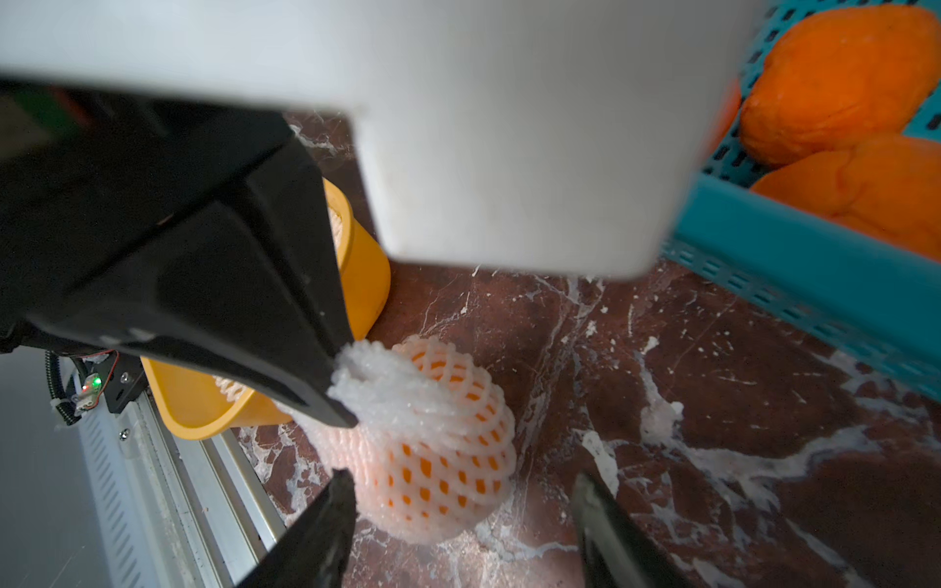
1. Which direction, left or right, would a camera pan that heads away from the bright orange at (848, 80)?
Left
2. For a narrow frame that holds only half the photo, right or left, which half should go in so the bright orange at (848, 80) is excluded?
Left
